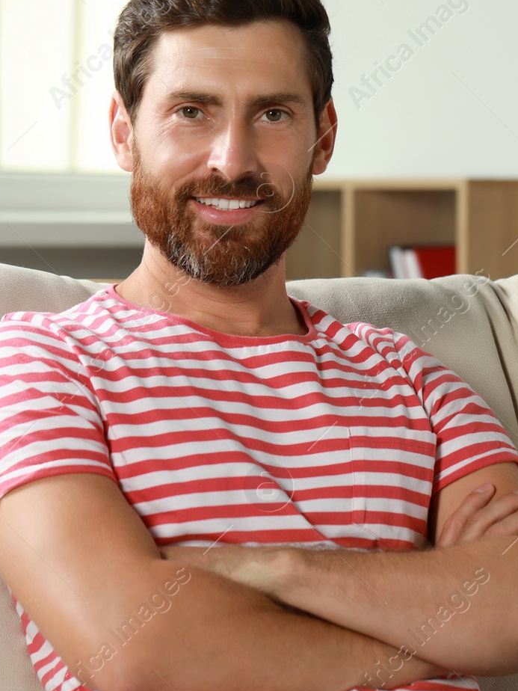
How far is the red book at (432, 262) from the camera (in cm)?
309.2
